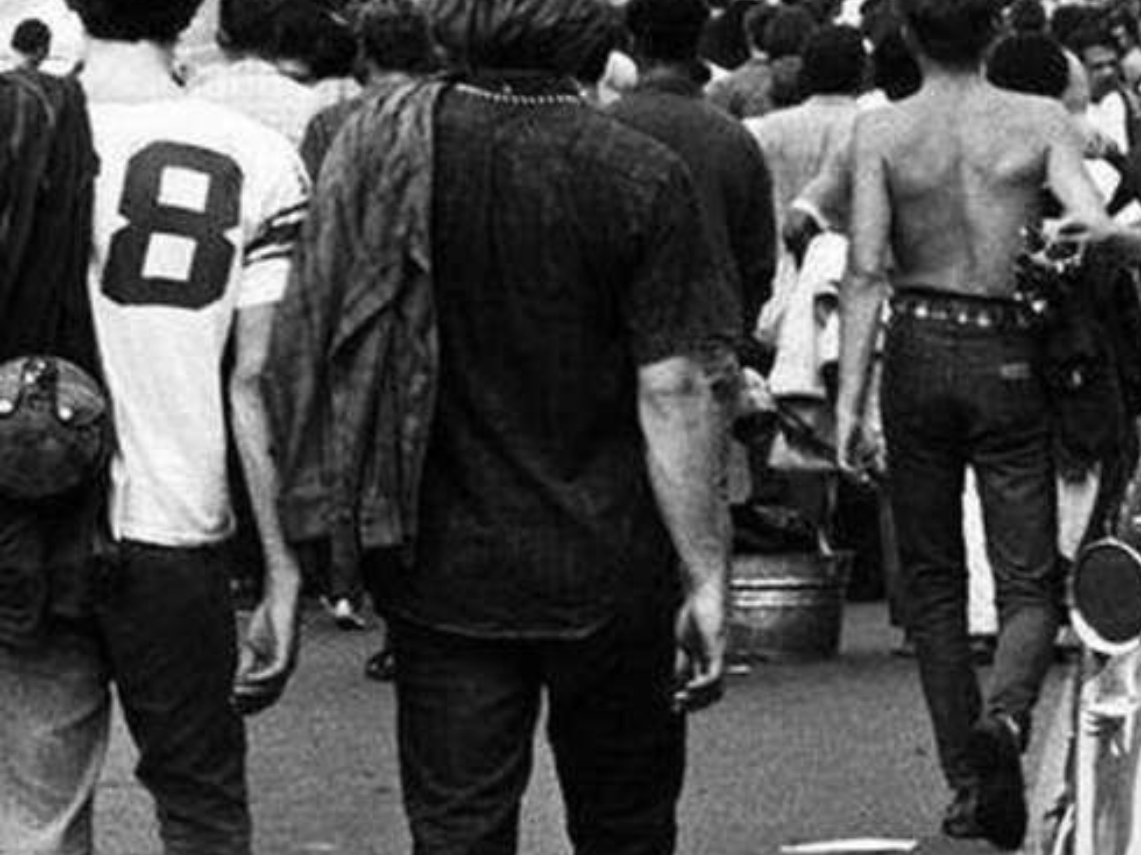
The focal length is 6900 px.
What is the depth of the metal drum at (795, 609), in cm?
1660.9
